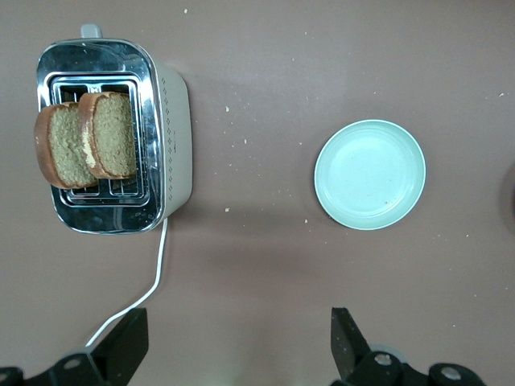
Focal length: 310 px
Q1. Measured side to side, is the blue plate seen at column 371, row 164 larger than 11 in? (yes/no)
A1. no

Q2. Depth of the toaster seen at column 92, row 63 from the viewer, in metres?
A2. It's 0.373 m away.

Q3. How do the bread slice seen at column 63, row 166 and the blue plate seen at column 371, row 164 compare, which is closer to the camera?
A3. The bread slice is nearer the lens.

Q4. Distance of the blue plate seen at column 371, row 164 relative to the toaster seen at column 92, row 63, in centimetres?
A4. About 45.9 cm, straight-line.

